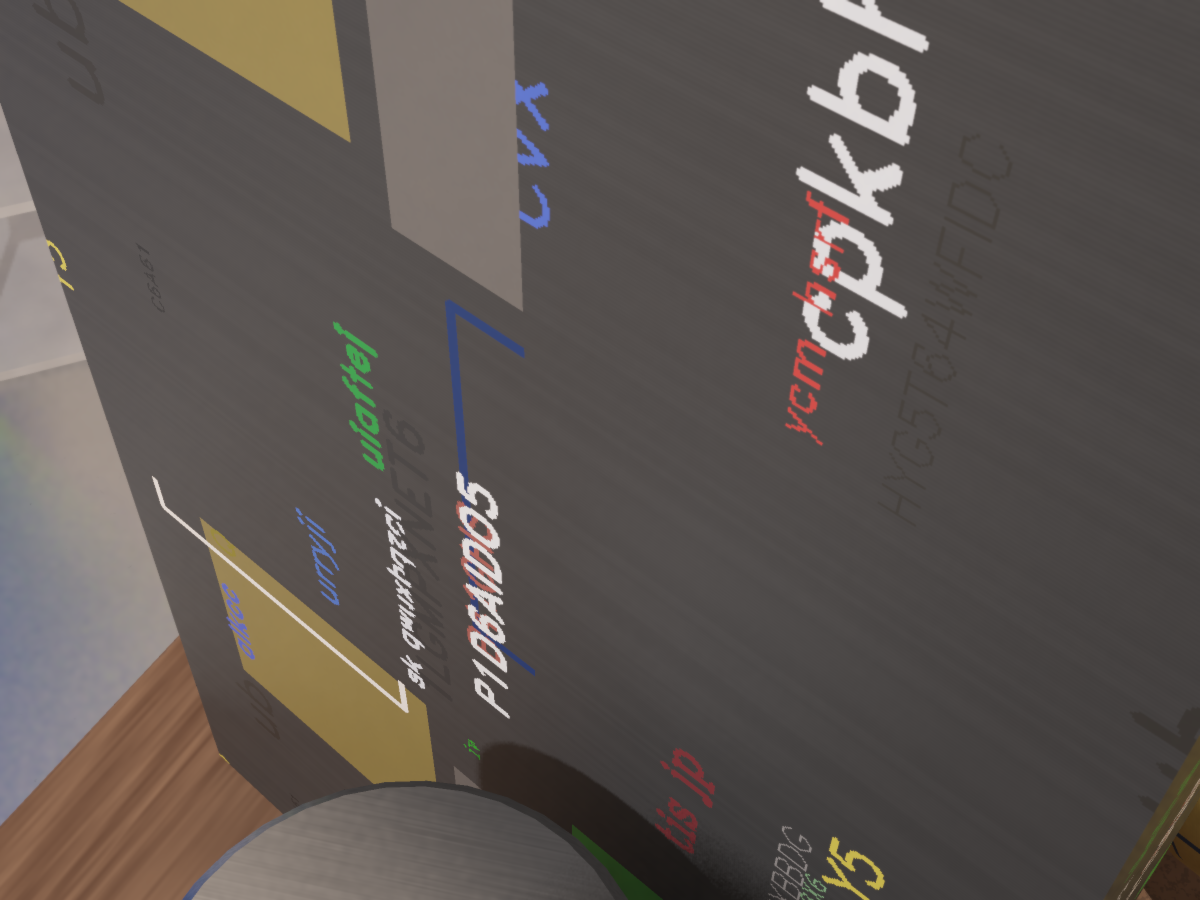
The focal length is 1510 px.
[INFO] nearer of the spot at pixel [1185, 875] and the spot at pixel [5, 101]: The spot at pixel [5, 101].
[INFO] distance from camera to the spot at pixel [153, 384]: 25.0 cm.
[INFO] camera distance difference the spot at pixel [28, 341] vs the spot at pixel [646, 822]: 125.0 cm.
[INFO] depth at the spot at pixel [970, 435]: 12.3 cm.
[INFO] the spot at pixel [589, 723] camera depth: 20.6 cm.
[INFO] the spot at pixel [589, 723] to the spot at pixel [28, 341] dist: 138.0 cm.
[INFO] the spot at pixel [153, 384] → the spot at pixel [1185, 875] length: 25.4 cm.
